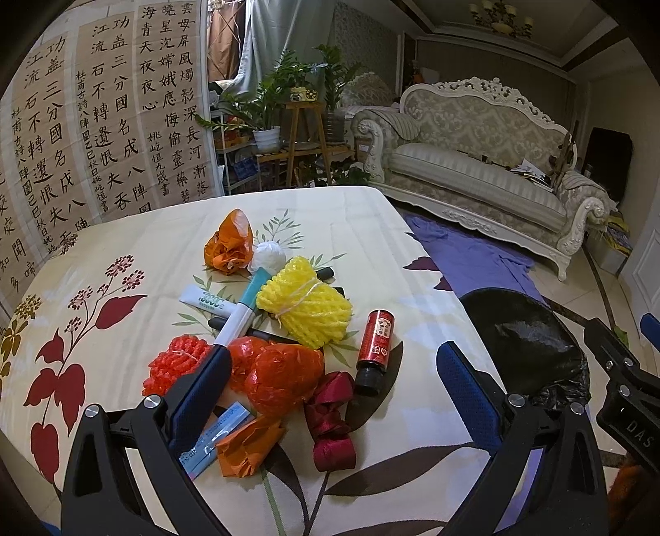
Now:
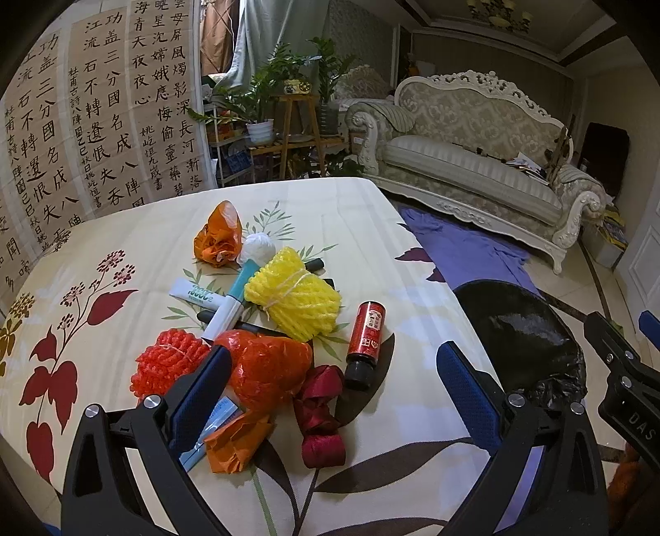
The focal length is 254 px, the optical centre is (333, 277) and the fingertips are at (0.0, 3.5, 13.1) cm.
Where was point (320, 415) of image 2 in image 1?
[332, 420]
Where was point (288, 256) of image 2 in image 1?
[300, 265]
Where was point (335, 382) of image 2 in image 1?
[346, 388]
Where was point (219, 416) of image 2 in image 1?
[231, 421]
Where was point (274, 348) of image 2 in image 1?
[289, 355]
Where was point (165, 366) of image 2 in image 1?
[178, 372]
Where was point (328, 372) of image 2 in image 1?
[339, 379]
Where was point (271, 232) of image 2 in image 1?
[281, 240]
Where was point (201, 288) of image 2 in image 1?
[211, 295]
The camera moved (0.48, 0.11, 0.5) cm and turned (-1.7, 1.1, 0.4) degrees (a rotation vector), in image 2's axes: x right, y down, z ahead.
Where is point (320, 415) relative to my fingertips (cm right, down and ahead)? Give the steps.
Same point in image 1: (332, 420)
Lens distortion: too large to triangulate
Depth ≈ 13.7 cm
Right of the camera ≈ -0.8 cm
Down from the camera ≈ 8.4 cm
From the fingertips = (right, down, depth) − fingertips = (-0.8, 8.4, 13.7) − (0.0, 3.5, 13.1) = (-0.8, 4.9, 0.6) cm
Between the fingers? no
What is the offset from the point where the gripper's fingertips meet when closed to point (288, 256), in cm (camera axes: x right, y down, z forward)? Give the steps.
Same point in image 1: (300, 265)
Lens distortion: small
Corrected for the turn = (300, 265) rotated by (1.7, -1.1, -0.4) degrees = (295, 258)
Shift in x = 295 − 288 = 7 px, too small to triangulate
Depth ≈ 18.5 cm
Right of the camera = (x − centre x) × depth ÷ focal length = (288 − 333) × 18.5 ÷ 254 = -3.3 cm
Down from the camera = (y − centre y) × depth ÷ focal length = (256 − 277) × 18.5 ÷ 254 = -1.5 cm
From the fingertips = (right, down, depth) − fingertips = (-3.3, -1.5, 18.5) − (0.0, 3.5, 13.1) = (-3.3, -5.0, 5.4) cm
Between the fingers? no
